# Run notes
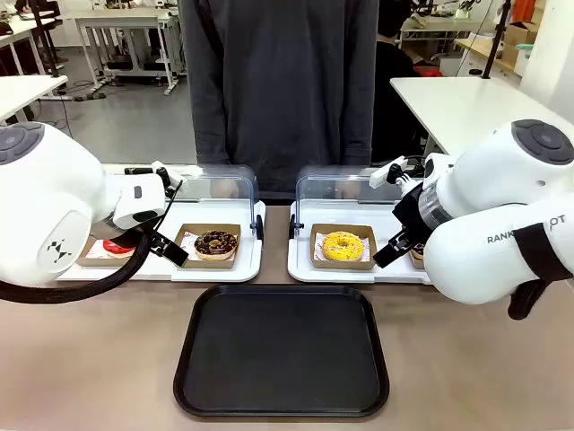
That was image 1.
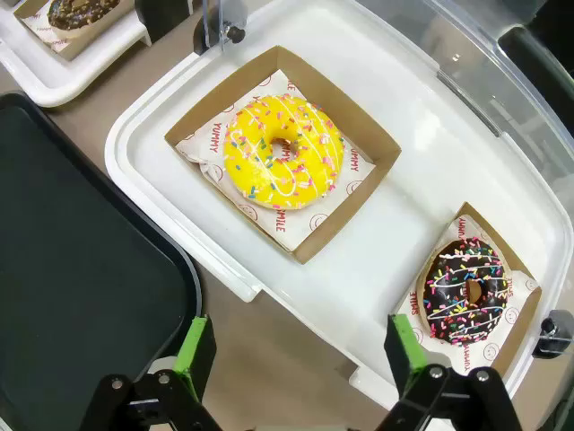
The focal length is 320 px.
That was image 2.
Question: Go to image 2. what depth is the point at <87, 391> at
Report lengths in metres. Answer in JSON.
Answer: {"answer_m": 0.214}

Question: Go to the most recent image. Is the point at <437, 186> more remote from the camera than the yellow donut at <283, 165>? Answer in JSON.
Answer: {"answer": true}

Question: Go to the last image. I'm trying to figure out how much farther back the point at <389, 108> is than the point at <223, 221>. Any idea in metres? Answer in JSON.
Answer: {"answer_m": 0.039}

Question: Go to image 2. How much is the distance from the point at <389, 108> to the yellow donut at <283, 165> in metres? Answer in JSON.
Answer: {"answer_m": 0.132}

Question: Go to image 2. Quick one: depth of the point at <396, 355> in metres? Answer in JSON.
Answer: {"answer_m": 0.111}

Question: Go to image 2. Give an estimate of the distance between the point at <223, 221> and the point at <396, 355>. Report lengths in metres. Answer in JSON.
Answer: {"answer_m": 0.170}

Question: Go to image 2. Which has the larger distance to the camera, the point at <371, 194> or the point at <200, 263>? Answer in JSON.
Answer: {"answer": "point at <371, 194>"}

